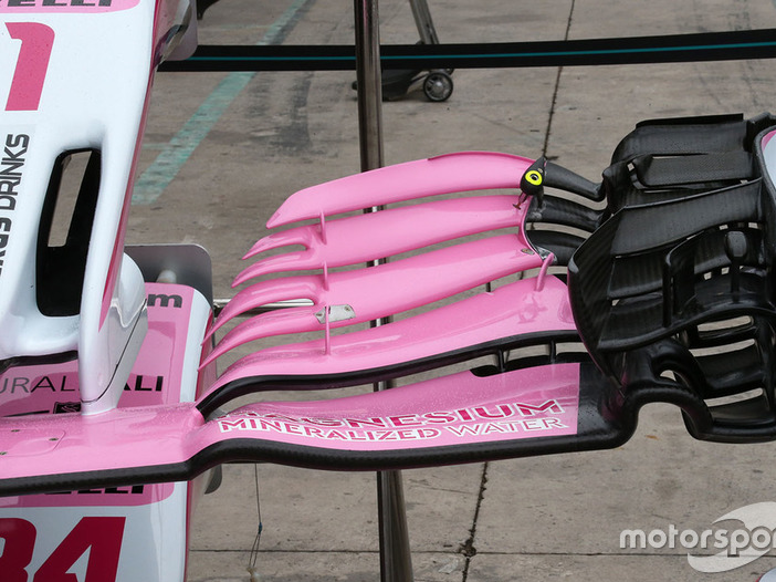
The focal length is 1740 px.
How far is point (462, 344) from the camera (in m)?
2.158
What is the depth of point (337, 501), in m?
3.252
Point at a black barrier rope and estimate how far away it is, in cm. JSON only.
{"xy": [536, 50], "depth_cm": 292.5}
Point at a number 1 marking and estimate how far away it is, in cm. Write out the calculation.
Position in the image: (29, 64)
Endpoints: (23, 110), (34, 22)
Size in pixels = √((34 − 23)² + (110 − 22)²) = 89 px
Physical size ≈ 11.1 cm
Depth = focal length × physical size ÷ size in pixels = 1740 × 11.1 ÷ 89 = 217.0 cm
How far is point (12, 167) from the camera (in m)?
2.134
